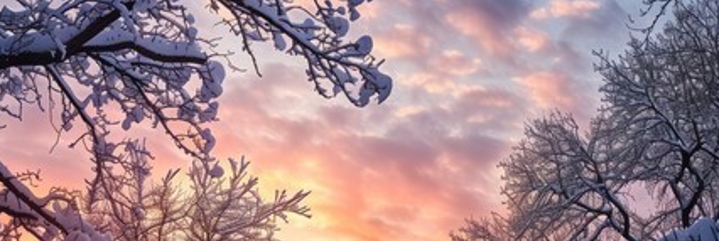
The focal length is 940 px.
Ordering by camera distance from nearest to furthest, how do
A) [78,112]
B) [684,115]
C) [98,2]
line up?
[98,2], [78,112], [684,115]

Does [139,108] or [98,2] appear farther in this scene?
[139,108]

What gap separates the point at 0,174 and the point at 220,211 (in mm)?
8506

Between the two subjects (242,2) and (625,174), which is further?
(625,174)

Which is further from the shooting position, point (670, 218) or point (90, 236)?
point (670, 218)

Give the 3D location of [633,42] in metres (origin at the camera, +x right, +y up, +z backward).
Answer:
(4.19, 1.19, -14.89)

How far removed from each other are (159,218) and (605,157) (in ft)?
23.6

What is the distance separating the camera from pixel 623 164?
14.5 metres

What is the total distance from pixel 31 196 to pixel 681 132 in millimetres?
9938

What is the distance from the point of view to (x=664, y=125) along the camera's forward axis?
1373 centimetres

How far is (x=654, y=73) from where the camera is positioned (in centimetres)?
1449

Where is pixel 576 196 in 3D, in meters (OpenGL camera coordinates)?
(2.76, -0.98, -12.31)

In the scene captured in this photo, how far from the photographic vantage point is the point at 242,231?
1546cm

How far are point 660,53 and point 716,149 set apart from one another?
175cm

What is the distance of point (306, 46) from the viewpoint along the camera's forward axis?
6.06 m

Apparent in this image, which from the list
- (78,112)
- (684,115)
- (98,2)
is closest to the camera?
(98,2)

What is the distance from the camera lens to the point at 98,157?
7.21 m

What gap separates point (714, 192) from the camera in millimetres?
13784

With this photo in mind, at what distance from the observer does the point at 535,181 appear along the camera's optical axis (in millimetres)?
14829

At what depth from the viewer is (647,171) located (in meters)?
13.7

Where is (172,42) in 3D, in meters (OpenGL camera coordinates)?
(-1.27, 0.53, -6.30)

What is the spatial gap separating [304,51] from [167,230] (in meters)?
10.1

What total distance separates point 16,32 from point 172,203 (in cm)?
965
